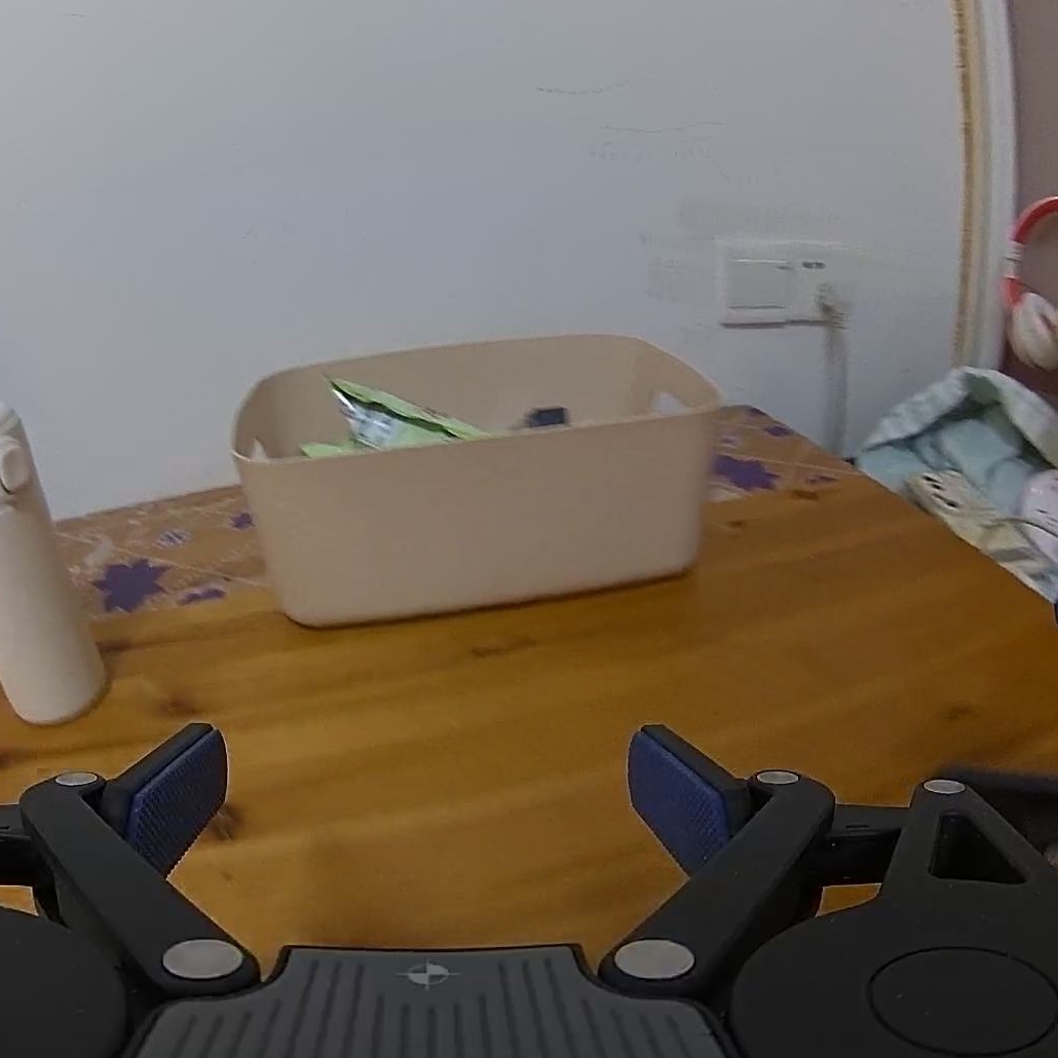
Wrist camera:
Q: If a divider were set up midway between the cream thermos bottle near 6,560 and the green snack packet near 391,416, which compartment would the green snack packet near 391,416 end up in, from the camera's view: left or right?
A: right
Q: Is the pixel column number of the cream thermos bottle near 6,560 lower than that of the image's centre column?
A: yes
